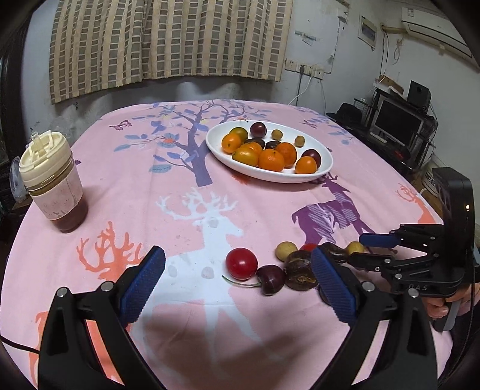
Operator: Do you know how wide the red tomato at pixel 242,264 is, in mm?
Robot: 31 mm
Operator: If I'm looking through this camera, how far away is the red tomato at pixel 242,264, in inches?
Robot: 6.3 in
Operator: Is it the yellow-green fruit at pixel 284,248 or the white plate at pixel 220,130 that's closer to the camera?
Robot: the yellow-green fruit
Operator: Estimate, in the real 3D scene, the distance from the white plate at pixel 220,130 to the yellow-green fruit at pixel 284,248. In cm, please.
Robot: 29.3 cm
